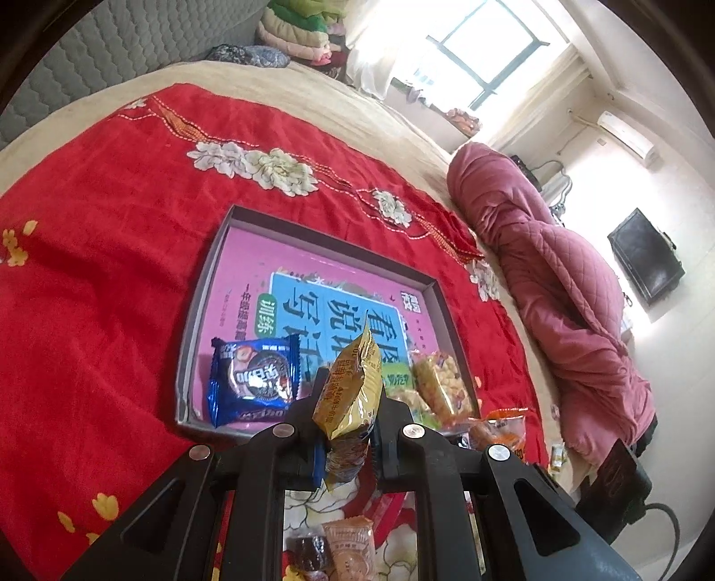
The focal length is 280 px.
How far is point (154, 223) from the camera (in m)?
0.21
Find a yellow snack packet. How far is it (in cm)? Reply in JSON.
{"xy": [346, 408], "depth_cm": 7.7}
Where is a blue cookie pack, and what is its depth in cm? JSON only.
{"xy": [254, 380], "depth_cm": 18.0}
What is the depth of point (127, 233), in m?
0.18
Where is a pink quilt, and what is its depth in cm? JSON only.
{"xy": [567, 293], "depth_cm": 60.1}
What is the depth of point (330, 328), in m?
0.28
